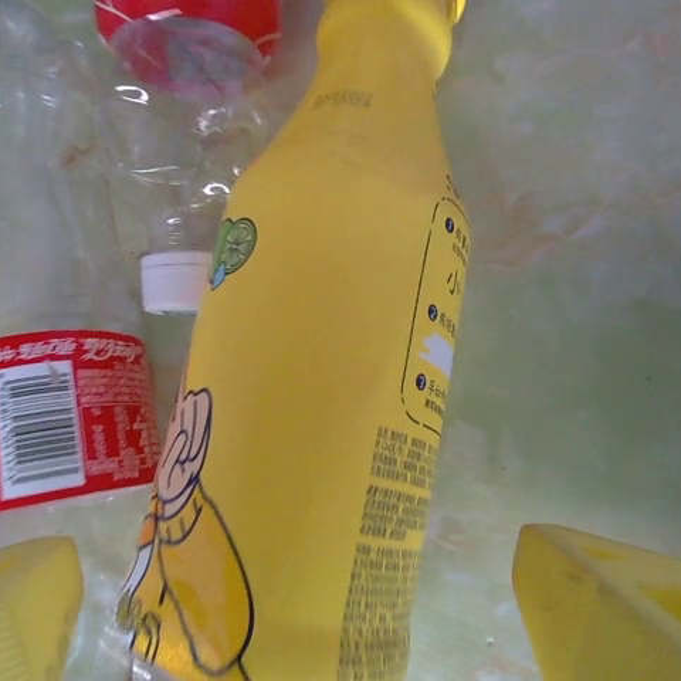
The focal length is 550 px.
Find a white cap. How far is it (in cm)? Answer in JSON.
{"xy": [173, 275], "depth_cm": 17.1}
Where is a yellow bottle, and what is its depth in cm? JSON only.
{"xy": [274, 571], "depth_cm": 10.5}
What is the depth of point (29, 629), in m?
0.078
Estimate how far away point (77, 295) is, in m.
0.167
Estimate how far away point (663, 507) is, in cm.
15.4
